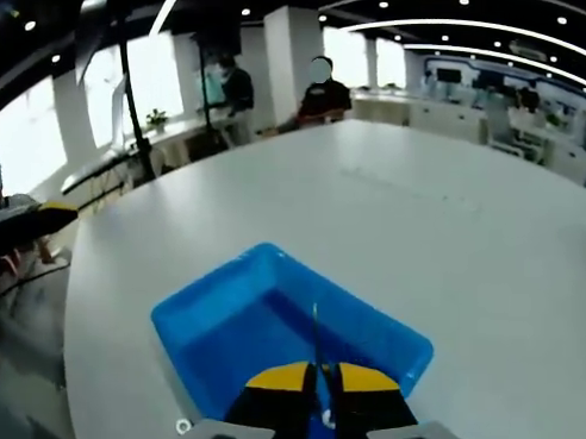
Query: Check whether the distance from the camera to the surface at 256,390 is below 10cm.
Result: yep
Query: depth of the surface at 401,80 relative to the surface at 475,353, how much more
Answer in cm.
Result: 531.0
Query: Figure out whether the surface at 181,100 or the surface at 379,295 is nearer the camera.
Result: surface at 379,295
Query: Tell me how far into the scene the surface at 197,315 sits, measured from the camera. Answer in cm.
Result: 19.3
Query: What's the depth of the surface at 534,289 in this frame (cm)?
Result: 17.6
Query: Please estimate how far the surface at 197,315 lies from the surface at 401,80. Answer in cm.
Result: 708.4
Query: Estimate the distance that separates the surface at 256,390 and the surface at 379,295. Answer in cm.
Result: 18.0
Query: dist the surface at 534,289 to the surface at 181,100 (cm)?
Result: 447.0
